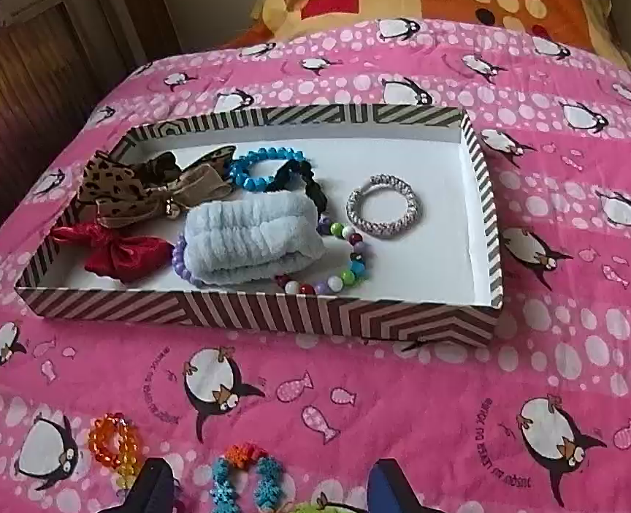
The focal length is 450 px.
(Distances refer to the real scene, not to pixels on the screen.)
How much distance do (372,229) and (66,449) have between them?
24.6cm

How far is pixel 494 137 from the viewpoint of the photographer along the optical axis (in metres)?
0.399

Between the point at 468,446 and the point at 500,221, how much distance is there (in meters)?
0.179

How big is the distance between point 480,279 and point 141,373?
22.0cm

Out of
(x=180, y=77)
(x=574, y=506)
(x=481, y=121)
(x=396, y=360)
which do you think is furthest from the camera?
(x=180, y=77)

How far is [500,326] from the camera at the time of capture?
0.253 meters

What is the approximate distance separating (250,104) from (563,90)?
0.354 meters

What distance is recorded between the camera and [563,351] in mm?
235

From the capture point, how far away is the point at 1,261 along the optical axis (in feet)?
1.194

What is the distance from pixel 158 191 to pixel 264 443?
232 millimetres

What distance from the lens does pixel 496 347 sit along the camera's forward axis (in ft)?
0.796

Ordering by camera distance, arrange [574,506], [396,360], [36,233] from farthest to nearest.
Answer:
1. [36,233]
2. [396,360]
3. [574,506]

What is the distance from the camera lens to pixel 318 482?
7.80 inches

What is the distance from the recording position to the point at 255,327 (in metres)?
0.264

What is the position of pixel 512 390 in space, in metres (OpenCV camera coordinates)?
(0.109, 0.067, 0.222)

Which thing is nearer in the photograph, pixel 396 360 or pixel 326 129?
pixel 396 360

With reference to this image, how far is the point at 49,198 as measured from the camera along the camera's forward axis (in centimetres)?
41.8

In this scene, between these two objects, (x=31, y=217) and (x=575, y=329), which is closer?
(x=575, y=329)

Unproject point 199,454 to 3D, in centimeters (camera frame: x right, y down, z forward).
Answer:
(-6.1, 10.4, 21.5)

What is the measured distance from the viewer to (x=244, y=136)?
0.428 m

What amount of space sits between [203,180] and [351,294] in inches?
6.34

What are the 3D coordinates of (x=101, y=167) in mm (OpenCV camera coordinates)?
(-160, -75, 314)
